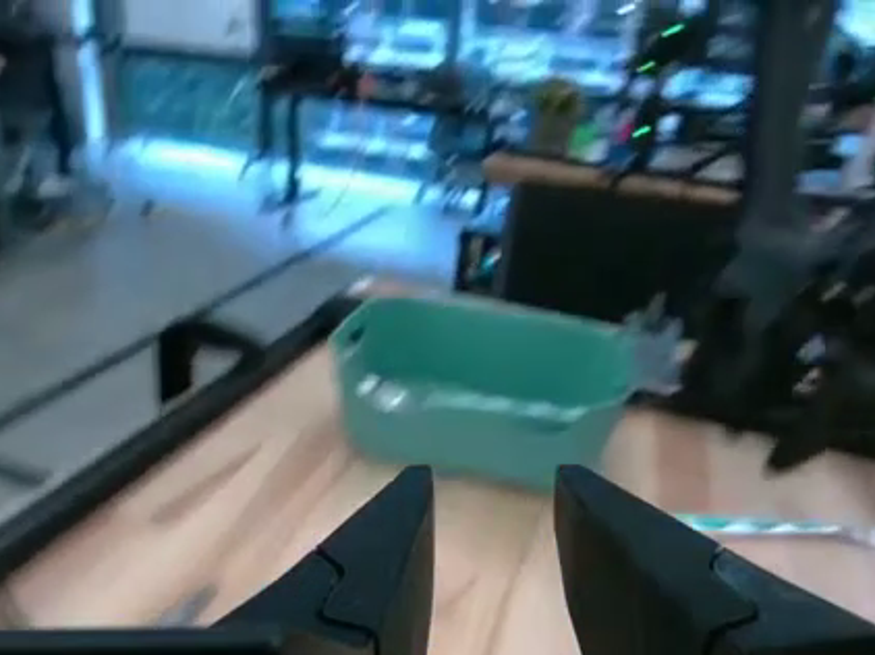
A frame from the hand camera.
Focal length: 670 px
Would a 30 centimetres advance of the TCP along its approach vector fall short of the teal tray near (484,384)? Yep.
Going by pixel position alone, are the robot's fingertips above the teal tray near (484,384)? Nope.
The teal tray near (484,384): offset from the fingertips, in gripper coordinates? Right: 2.9 centimetres, down: 13.6 centimetres and forward: 41.7 centimetres.
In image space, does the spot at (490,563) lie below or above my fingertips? Below.
